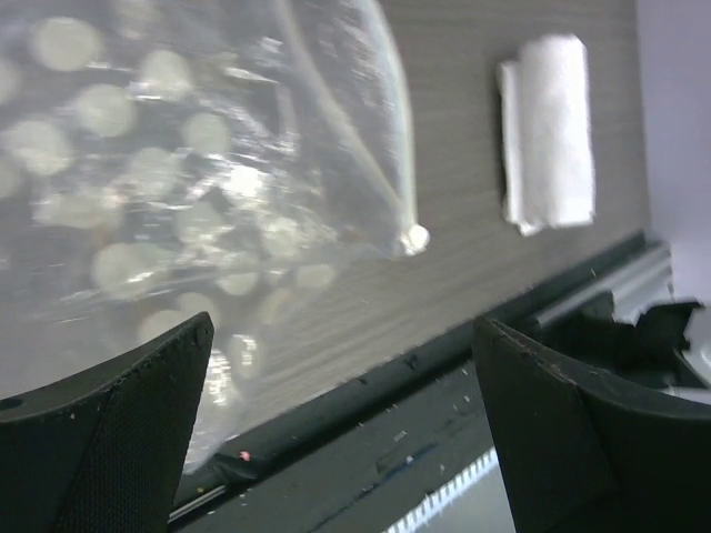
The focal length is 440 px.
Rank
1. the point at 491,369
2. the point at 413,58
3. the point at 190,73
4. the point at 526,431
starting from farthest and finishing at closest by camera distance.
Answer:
the point at 413,58, the point at 190,73, the point at 491,369, the point at 526,431

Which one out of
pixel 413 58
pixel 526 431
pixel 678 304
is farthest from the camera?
pixel 678 304

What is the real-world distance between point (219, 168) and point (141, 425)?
226 mm

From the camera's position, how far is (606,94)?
22.26 inches

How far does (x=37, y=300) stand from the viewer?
236 millimetres

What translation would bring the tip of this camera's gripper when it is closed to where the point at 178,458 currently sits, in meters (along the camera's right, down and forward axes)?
(-0.042, 0.030, -0.039)

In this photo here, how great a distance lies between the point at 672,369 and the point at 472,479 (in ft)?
0.728

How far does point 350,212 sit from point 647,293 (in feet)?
1.821

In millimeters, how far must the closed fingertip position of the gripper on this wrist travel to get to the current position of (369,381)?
240

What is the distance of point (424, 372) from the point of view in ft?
1.365

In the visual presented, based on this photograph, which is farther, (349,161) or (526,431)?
(349,161)

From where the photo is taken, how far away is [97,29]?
245 millimetres

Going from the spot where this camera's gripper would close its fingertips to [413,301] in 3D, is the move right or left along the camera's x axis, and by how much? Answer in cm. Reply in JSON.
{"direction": "right", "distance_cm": 5.5}

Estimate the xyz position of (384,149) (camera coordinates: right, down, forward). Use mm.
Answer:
(24, -100, 366)

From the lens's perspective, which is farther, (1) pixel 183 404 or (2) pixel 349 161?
(2) pixel 349 161

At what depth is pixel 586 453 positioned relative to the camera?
3.04 inches

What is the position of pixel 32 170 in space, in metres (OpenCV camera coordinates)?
(-0.174, -0.053, 0.232)

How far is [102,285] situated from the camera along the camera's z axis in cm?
25.3

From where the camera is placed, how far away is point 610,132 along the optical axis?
57.9 centimetres

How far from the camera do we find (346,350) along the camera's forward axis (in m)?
0.354

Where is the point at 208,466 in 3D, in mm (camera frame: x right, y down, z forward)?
(-102, 137, 298)

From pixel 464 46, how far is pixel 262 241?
277mm

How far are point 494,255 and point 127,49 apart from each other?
36.2 cm

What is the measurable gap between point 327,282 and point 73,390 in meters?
0.258

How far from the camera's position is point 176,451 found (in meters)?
0.109

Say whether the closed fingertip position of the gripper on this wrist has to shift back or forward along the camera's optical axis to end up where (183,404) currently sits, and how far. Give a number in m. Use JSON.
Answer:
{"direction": "back", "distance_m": 0.036}

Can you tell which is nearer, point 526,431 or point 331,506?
point 526,431
